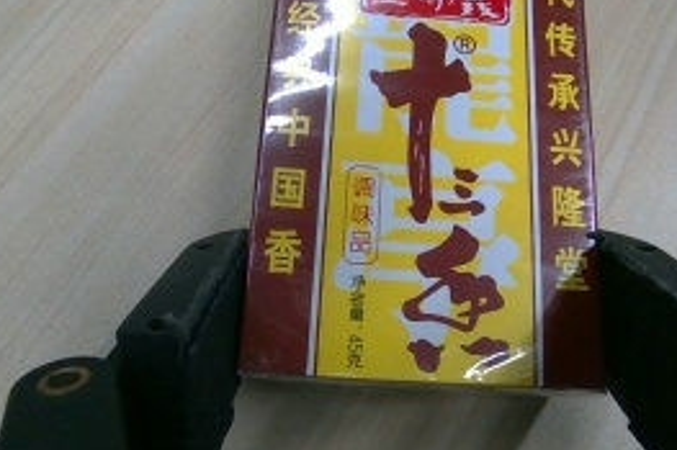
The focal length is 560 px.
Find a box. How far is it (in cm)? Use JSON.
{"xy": [423, 271], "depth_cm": 8.5}
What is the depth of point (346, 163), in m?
0.09
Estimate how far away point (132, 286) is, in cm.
11.3
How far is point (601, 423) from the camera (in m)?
0.11
